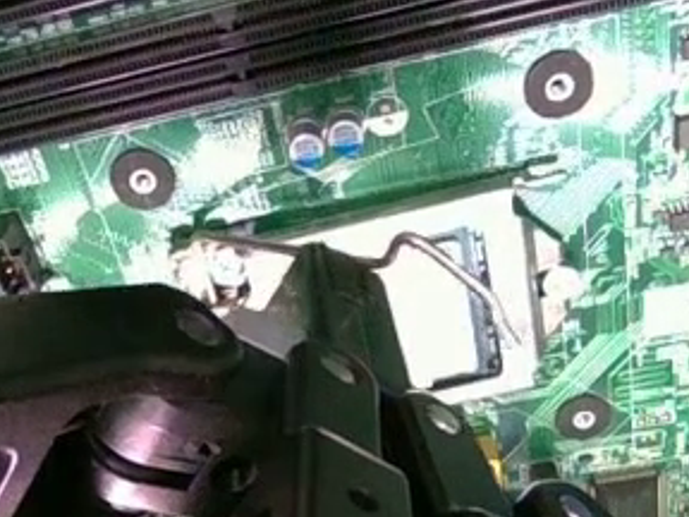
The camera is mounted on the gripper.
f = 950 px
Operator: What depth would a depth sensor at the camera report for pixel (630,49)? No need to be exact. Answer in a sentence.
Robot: Seen from the camera, pixel (630,49) lies at a depth of 17cm.
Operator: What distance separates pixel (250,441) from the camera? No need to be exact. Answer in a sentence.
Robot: The distance from the camera to pixel (250,441) is 11cm.
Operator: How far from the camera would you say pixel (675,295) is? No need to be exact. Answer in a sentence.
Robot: The depth of pixel (675,295) is 19cm.
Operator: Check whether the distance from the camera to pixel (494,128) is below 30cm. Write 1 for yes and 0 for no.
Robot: 1
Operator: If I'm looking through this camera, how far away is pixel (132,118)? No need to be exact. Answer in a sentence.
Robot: The camera's distance to pixel (132,118) comes out to 16cm.
